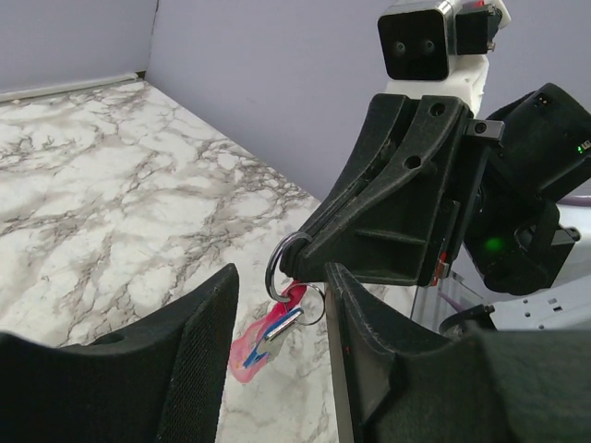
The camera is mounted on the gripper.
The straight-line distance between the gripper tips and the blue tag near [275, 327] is 2.4 centimeters.
